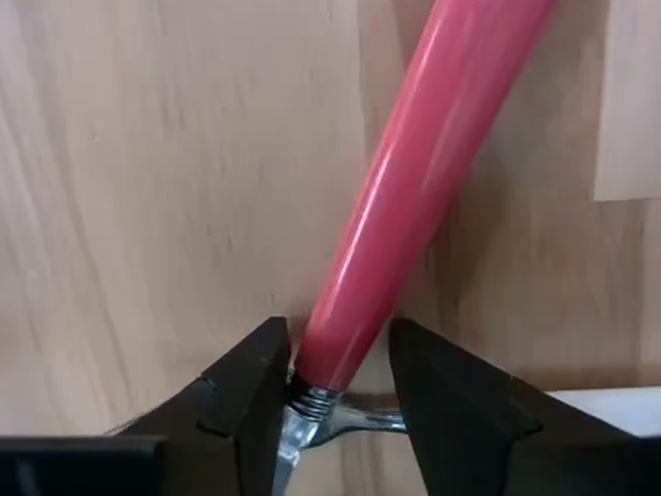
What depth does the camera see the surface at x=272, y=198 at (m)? 0.091
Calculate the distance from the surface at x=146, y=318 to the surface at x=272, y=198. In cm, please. 4.0
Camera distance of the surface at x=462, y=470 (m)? 0.073
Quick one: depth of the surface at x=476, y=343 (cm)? 9.7
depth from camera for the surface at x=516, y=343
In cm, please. 9.6
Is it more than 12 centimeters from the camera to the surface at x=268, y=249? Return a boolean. false
